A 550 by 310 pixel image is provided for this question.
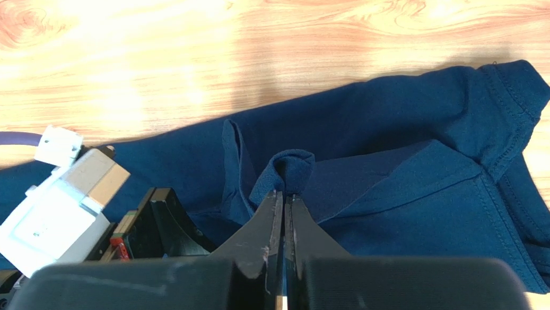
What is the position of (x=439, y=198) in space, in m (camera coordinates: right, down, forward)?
(0.119, 0.032, 0.241)

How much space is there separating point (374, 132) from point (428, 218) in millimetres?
77

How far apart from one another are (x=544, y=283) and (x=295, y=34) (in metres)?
0.254

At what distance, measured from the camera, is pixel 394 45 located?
0.236 meters

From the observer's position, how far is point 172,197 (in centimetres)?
25.8

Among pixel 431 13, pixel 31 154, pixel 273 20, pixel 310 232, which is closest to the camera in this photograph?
pixel 310 232

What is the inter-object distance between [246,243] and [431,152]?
0.591 ft

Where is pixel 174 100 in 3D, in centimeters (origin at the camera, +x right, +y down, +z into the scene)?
(-8.6, -4.7, 29.7)

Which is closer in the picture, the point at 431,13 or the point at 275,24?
the point at 431,13

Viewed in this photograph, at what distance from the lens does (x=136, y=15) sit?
283 millimetres

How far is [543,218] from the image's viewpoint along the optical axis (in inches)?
9.19

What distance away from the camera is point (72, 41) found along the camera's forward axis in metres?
0.308

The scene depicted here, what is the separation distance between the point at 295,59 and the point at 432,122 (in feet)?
0.353

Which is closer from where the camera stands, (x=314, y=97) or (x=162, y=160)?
(x=314, y=97)

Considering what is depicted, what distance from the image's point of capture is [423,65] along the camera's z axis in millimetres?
234

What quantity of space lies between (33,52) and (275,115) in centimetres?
23.9

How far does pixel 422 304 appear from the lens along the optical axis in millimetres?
31

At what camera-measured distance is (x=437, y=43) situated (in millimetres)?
228

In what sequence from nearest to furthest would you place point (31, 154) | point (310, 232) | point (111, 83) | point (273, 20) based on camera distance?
point (310, 232)
point (273, 20)
point (111, 83)
point (31, 154)

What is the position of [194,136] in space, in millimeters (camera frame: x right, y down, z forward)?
(-69, -16, 299)

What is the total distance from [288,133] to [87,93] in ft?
0.637

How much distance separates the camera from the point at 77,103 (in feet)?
1.070

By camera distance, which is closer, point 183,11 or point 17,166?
point 183,11
